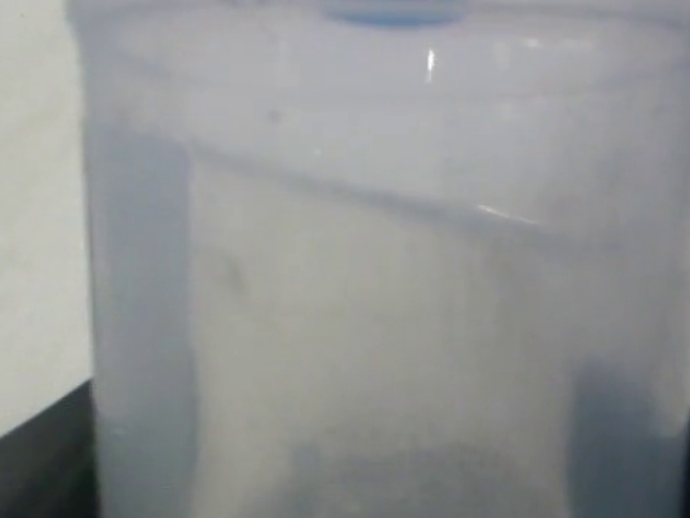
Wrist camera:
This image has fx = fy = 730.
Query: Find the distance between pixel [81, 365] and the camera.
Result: about 24.4 centimetres
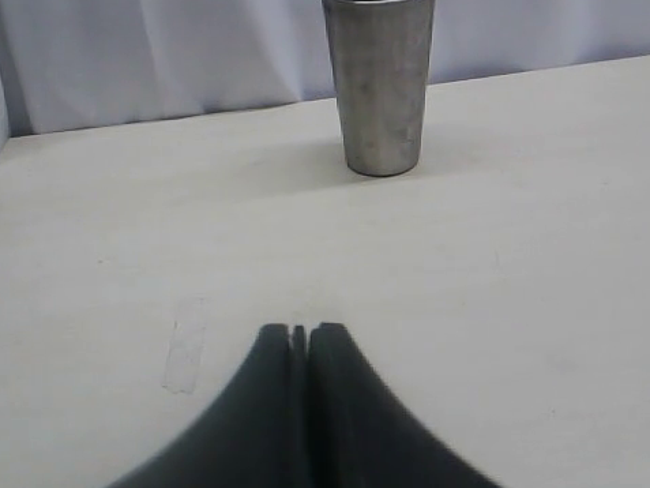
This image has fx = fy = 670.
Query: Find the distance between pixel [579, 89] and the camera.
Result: about 64.9 centimetres
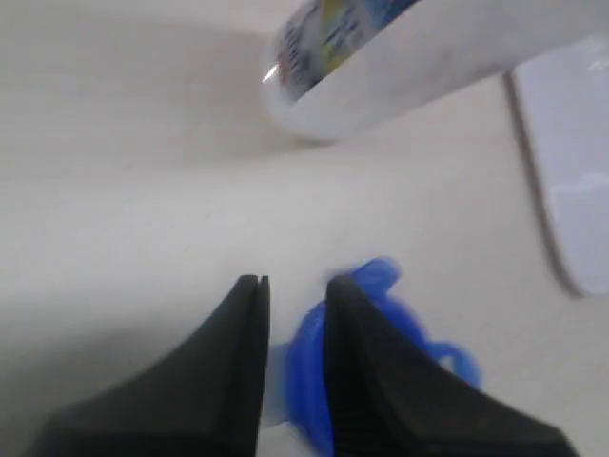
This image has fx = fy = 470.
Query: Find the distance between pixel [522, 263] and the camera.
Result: about 35.6 centimetres
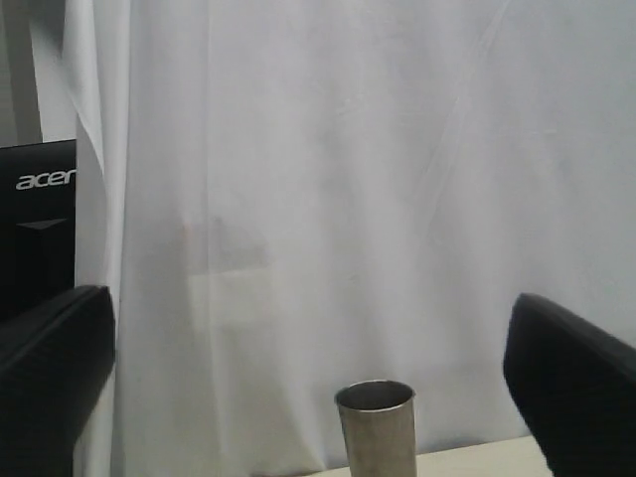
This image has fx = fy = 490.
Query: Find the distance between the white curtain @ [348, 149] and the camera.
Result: about 70.3 centimetres
